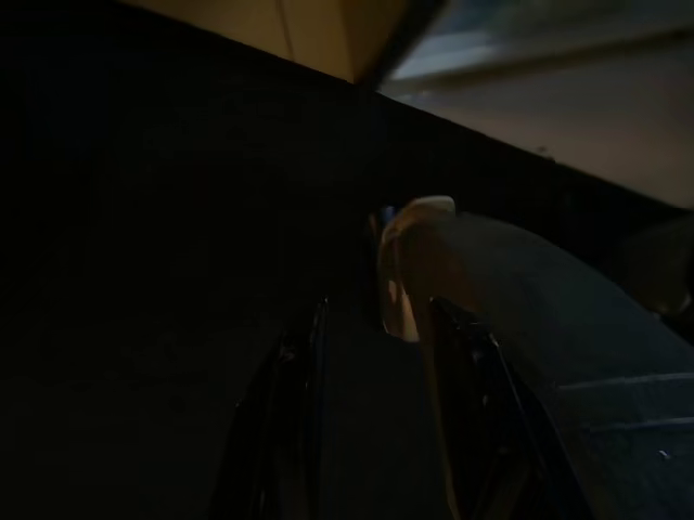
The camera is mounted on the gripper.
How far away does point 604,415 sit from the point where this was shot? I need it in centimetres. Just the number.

11

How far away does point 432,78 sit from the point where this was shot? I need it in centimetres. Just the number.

51

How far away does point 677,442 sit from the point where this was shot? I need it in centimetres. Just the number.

10

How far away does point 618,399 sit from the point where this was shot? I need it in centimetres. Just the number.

11

